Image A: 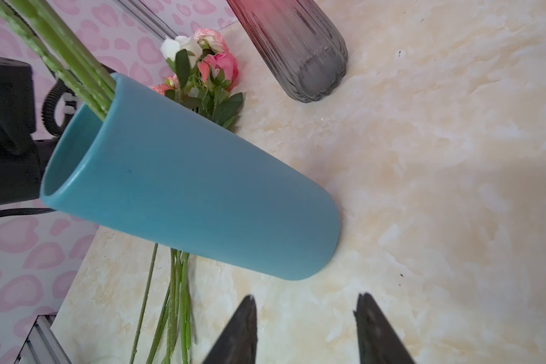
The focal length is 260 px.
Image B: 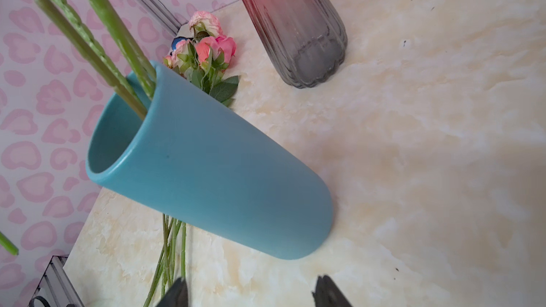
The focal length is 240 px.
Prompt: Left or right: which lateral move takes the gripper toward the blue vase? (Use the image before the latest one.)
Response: left

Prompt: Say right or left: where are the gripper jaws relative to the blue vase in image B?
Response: right

